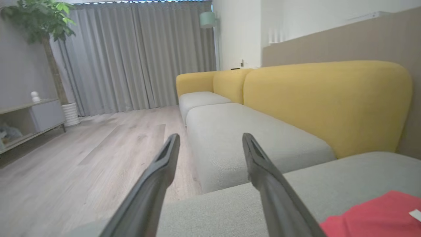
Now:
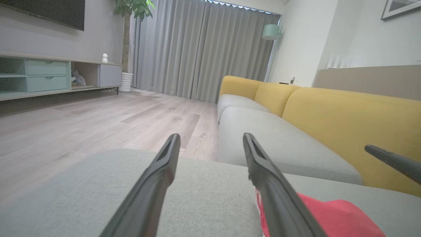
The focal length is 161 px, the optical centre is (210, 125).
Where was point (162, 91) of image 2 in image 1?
[116, 110]
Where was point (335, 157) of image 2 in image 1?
[302, 135]
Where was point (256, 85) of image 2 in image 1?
[210, 76]
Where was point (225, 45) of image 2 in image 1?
[167, 44]
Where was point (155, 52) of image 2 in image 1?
[93, 71]
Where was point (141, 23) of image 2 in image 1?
[66, 45]
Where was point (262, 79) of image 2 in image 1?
[214, 68]
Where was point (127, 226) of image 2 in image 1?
on the gripper
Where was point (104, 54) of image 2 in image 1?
[33, 93]
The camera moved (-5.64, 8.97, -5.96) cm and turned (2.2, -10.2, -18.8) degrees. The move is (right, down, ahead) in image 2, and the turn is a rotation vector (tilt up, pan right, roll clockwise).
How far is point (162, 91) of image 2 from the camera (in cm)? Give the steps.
Match in image 1: (116, 110)
Lens distortion: small
Without the rotation = (116, 110) rotated by (-2.2, 10.2, 18.8) degrees = (159, 94)
Disparity in x = 159 - 162 = -3 px, too small to triangulate
Depth ≈ 366.7 cm
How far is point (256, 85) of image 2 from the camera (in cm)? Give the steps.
Match in image 1: (210, 76)
Lens distortion: small
Without the rotation = (210, 76) rotated by (-2.2, 10.2, 18.8) degrees = (253, 89)
Disparity in y = 89 - 85 = 4 px, too small to triangulate
Depth ≈ 271.0 cm
